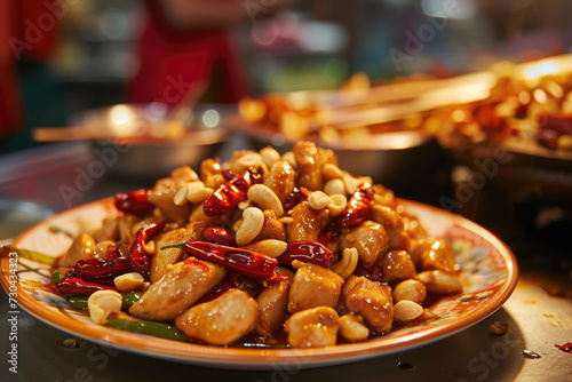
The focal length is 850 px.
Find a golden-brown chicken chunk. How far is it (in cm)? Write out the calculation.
Position in the image: (177, 289)
Edge pixels: (134, 315), (219, 265)
Size in the image = √((219 − 134)² + (315 − 265)²) = 99 px
Actual size ≈ 4.4 cm
Depth = focal length × actual size ÷ size in the image = 850 × 4.4 ÷ 99 = 37.8 cm
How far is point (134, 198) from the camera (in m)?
0.453
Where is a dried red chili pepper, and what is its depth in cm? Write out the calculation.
Position in the image: (233, 259)
Edge pixels: (184, 245), (275, 269)
Size in the image = √((275 − 184)² + (269 − 245)²) = 94 px
Actual size ≈ 4.3 cm
Depth = focal length × actual size ÷ size in the image = 850 × 4.3 ÷ 94 = 38.9 cm
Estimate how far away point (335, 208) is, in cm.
42.4
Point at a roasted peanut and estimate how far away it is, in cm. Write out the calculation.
Position in the image: (249, 225)
Edge pixels: (240, 245), (257, 208)
Size in the image = √((257 − 240)² + (245 − 208)²) = 41 px
Actual size ≈ 1.9 cm
Depth = focal length × actual size ÷ size in the image = 850 × 1.9 ÷ 41 = 39.4 cm
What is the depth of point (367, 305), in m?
0.377
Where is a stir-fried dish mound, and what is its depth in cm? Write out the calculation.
Position in the image: (259, 255)
Edge pixels: (60, 259), (451, 252)
Size in the image = √((451 − 60)² + (259 − 252)²) = 391 px
Actual size ≈ 18.9 cm
Depth = focal length × actual size ÷ size in the image = 850 × 18.9 ÷ 391 = 41.1 cm
